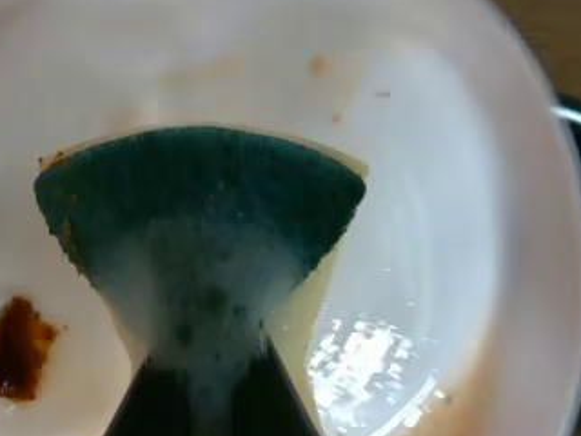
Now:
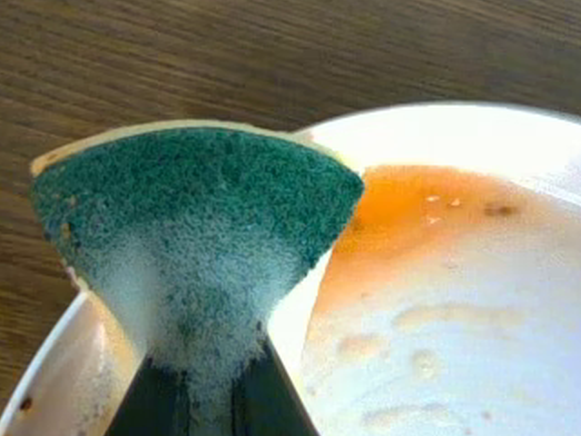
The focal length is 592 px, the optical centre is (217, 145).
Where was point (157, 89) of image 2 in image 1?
out of view
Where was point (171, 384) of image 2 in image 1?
on the gripper
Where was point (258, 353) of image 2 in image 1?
on the gripper
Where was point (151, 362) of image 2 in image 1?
on the gripper
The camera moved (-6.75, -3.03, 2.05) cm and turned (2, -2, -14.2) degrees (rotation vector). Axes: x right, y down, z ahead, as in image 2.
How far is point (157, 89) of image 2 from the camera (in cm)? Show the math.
Match in image 1: out of view, so can't triangulate
Estimated depth ≈ 15.1 cm
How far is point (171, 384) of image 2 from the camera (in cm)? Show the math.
Match in image 1: it moves with the camera, so can't triangulate
Estimated depth ≈ 7.6 cm
